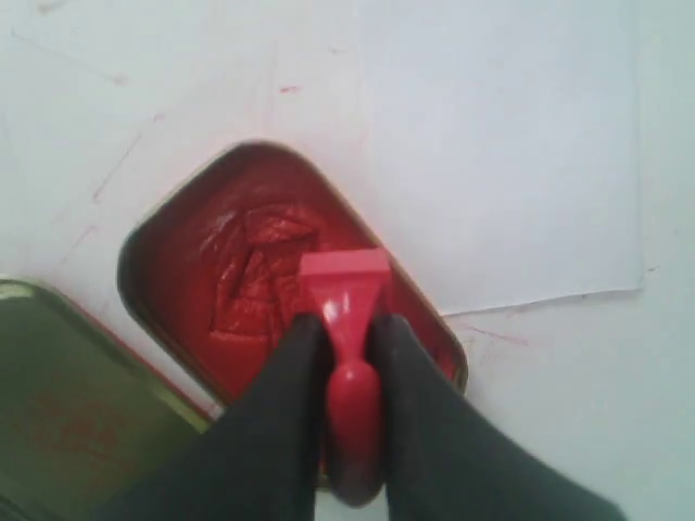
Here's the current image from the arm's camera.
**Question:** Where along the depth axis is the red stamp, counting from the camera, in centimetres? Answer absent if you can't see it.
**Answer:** about 11.4 cm

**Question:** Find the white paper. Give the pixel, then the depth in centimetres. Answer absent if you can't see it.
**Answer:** (x=489, y=153), 22.1 cm

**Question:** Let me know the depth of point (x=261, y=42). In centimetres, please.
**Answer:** about 20.7 cm

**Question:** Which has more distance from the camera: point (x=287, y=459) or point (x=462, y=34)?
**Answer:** point (x=462, y=34)

